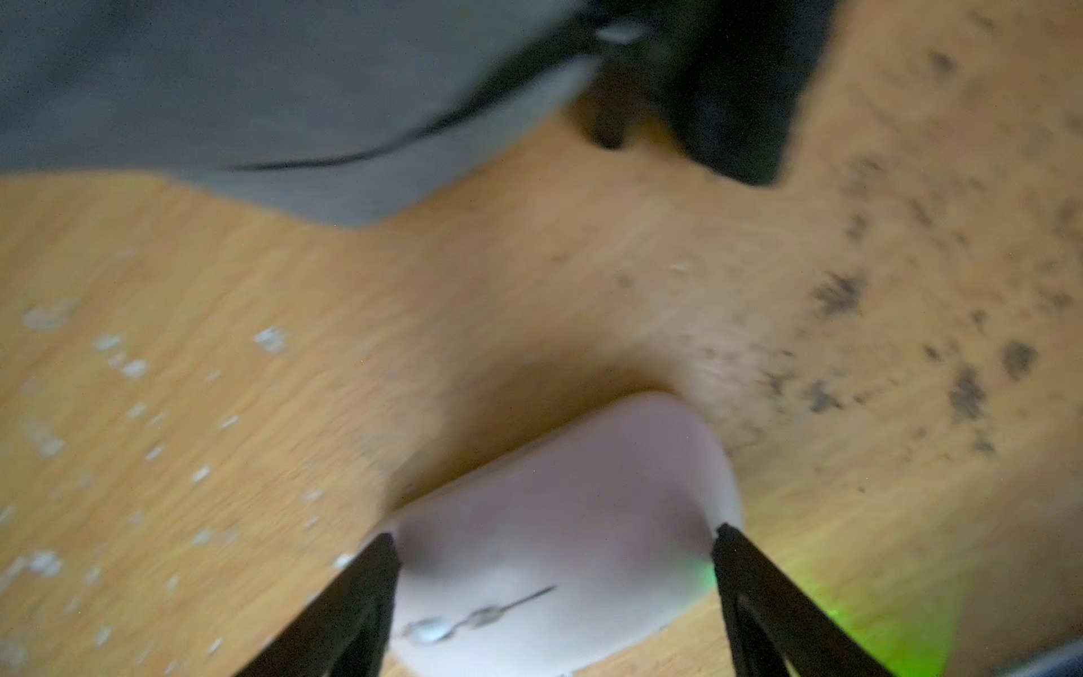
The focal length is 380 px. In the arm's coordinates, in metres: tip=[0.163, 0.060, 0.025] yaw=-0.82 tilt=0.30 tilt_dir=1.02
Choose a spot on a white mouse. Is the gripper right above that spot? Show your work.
White mouse: pixel (561, 499)
Going straight down, the gripper lands at: (542, 553)
Offset right in the image ≈ 0.005 m
Offset up in the image ≈ 0.012 m
Image right, in the arm's axes = (cos(yaw), sin(yaw)) = (cos(-0.82), sin(-0.82)) = (0.682, -0.731)
Image up, in the arm's axes = (-sin(yaw), cos(yaw)) = (0.731, 0.682)
Move = offset right × image right + offset up × image up = 0.005 × (0.682, -0.731) + 0.012 × (0.731, 0.682) = (0.012, 0.005) m
Target = tip + move = (0.163, 0.060) + (0.012, 0.005) = (0.175, 0.065) m
Distance to move = √(0.012² + 0.005²) = 0.013 m
Lined up (within 0.02 m)? 0.013 < 0.02, so yes
